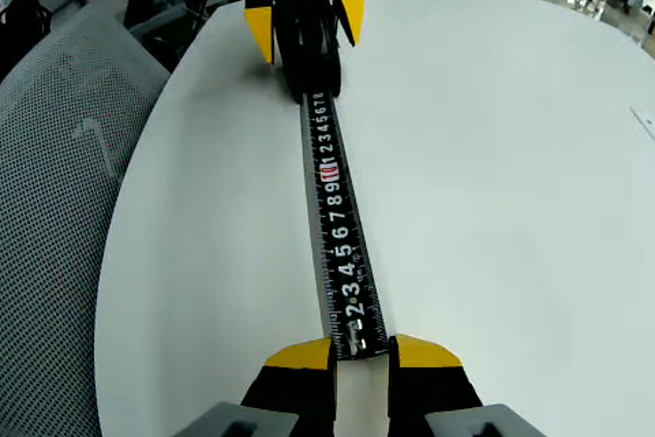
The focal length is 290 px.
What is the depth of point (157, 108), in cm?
23.9
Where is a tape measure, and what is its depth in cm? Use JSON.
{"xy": [358, 333], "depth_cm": 11.6}
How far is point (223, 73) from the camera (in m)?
0.265
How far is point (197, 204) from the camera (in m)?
0.172
